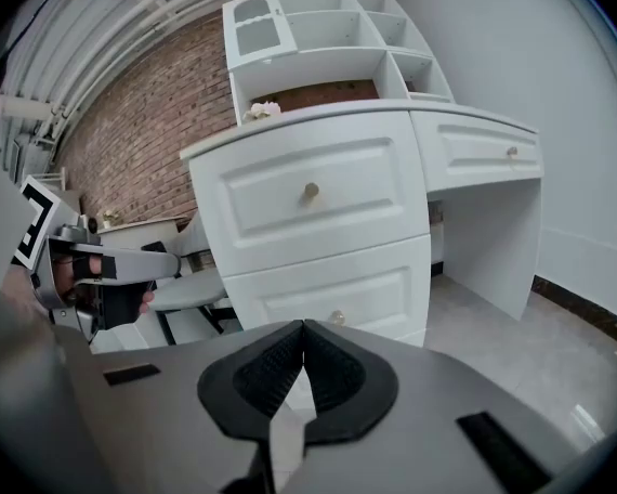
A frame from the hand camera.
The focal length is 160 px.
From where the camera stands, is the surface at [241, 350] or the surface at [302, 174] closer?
surface at [241, 350]

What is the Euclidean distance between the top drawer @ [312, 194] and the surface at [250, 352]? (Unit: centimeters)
20.8

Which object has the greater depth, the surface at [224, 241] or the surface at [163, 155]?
surface at [163, 155]

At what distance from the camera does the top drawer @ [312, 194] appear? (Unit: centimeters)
22.9

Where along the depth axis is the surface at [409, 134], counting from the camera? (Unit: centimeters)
21.1

